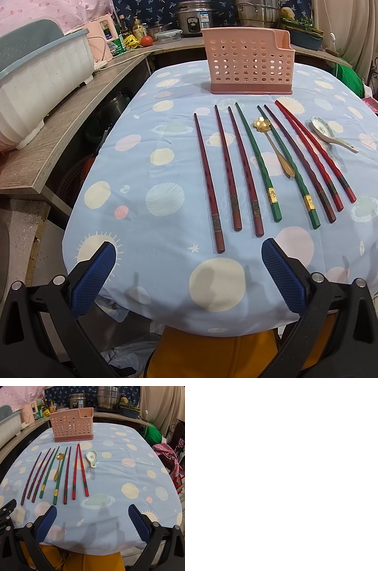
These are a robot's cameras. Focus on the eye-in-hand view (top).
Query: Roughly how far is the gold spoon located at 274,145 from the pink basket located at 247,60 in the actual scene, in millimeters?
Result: 187 millimeters
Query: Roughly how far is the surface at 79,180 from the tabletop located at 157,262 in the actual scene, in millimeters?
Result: 542 millimeters
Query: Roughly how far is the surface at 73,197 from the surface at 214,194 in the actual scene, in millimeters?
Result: 505 millimeters
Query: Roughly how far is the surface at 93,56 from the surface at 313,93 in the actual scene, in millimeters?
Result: 615 millimeters
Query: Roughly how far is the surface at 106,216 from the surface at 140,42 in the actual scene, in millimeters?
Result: 1070 millimeters
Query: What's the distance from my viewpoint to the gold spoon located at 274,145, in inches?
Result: 9.1 inches
